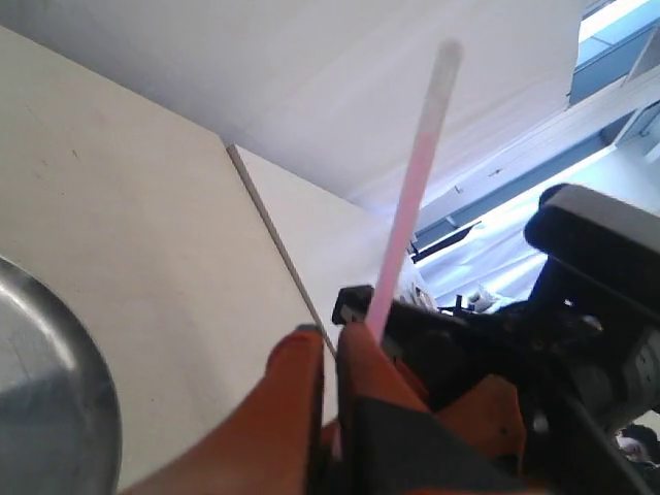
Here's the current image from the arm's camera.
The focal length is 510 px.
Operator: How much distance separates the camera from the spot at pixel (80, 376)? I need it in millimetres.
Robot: 404 mm
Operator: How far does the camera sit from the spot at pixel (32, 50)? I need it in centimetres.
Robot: 60.6 cm
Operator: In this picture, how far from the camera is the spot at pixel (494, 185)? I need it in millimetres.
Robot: 3486 mm
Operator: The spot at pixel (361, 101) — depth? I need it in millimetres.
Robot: 1123 mm
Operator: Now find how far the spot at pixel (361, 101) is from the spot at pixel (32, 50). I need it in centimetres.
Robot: 67.1 cm
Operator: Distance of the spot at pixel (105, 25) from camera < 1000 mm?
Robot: yep
